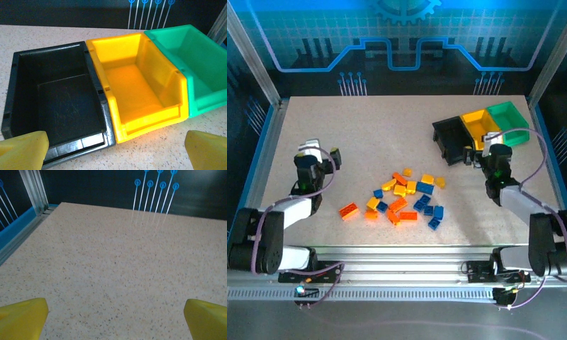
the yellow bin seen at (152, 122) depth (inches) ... 8.0
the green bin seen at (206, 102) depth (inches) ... 8.8
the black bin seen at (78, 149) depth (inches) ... 7.0
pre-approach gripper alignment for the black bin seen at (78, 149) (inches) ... 1.9 left, 3.1 down
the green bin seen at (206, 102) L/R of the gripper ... right
